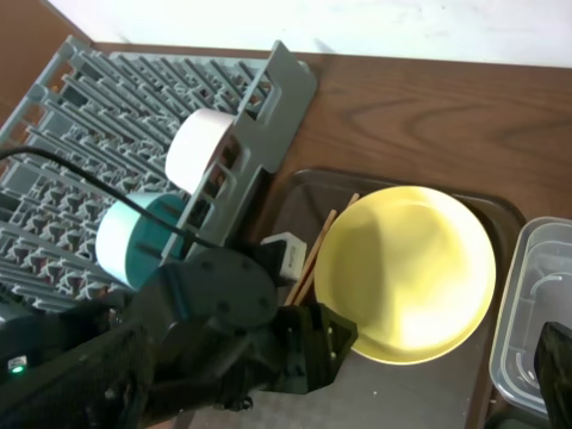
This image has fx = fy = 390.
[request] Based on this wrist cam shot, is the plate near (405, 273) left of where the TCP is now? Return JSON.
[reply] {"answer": false}
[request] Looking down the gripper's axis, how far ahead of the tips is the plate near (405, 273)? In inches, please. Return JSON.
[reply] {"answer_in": 10.8}
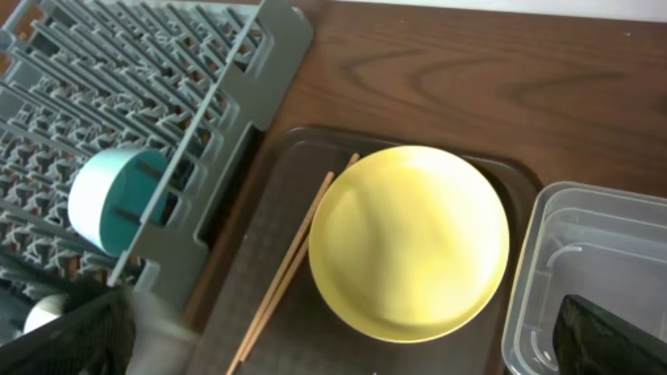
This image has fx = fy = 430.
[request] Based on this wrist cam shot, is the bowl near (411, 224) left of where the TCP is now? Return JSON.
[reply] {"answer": false}
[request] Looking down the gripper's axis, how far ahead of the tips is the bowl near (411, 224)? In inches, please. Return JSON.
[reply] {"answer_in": 11.2}
